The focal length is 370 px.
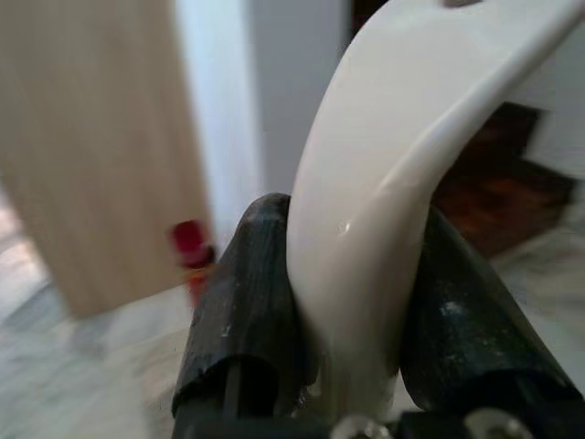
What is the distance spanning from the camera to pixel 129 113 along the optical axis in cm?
86.1

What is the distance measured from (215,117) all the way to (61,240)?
0.557 m

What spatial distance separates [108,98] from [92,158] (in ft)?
0.486

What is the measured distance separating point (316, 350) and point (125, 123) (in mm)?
926

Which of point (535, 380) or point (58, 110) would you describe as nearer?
point (535, 380)

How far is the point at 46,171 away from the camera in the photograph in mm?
850

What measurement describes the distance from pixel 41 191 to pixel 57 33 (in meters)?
0.351

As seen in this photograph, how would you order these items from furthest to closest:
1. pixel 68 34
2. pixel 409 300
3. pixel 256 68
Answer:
pixel 68 34, pixel 256 68, pixel 409 300

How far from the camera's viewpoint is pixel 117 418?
0.824 metres

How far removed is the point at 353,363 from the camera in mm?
63

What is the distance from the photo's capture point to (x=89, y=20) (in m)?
0.768

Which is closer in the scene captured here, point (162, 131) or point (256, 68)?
point (256, 68)

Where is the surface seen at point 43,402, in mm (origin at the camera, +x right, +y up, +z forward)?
(-581, -441, 864)

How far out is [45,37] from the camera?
2.491 ft

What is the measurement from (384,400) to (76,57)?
93.3cm

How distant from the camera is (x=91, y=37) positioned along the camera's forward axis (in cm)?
77.9

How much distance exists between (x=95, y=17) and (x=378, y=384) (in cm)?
93.0

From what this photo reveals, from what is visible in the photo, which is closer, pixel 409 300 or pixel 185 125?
pixel 409 300

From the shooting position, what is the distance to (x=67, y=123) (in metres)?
0.825

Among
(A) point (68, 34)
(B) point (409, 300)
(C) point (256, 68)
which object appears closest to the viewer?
(B) point (409, 300)

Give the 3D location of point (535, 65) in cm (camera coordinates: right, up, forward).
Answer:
(4.6, 2.8, 6.9)

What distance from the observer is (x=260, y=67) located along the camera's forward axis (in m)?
0.502

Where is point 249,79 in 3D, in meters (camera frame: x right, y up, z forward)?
(-0.057, 0.184, 0.505)
